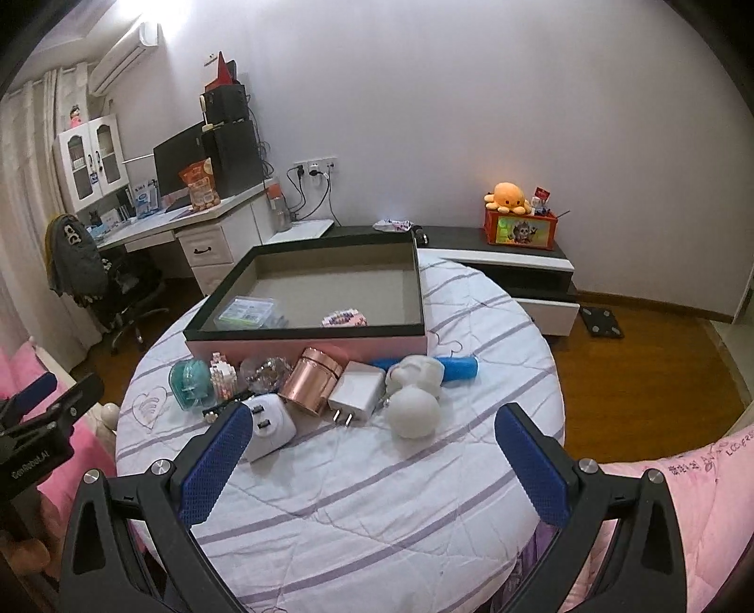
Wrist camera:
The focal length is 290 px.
Question: Considering the gripper fingers open to 20 millimeters, is the white charger too wide to fit between them? (yes/no)
Answer: yes

Question: what move in the camera's directions, left/right, up/down and forward/back, gets the pink box at (307, 347) to where the white charger at (356, 392) is? Answer in mm.
Answer: 52 millimeters to the right, 38 millimeters down and 29 millimeters back

